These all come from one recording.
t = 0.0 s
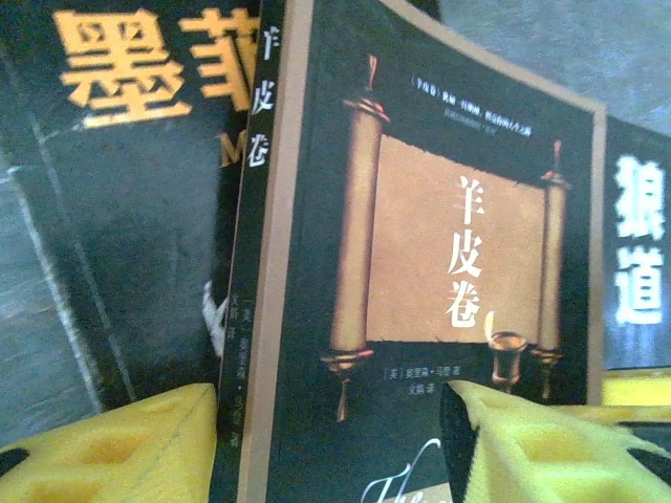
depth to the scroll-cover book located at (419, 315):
11.8 cm
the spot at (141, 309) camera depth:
11.1 cm
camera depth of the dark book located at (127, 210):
11.1 cm
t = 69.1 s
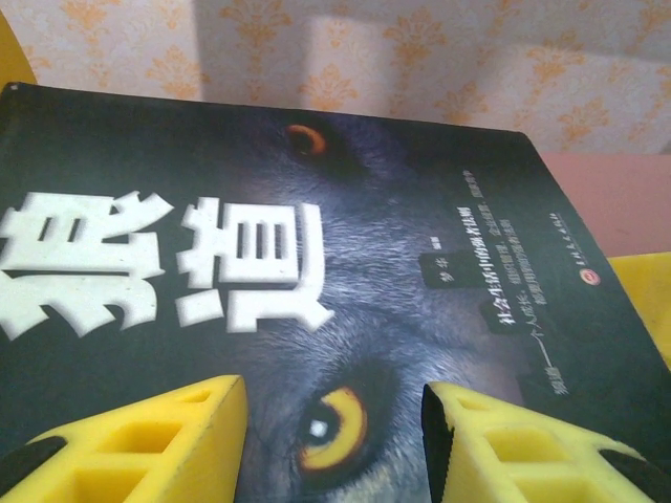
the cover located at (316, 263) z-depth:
13.5 cm
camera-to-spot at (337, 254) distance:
13.8 cm
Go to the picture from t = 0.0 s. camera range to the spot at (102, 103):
10.8 cm
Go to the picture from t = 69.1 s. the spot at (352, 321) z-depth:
12.7 cm
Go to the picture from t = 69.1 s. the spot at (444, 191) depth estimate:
16.4 cm
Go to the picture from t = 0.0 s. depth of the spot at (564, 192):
15.9 cm
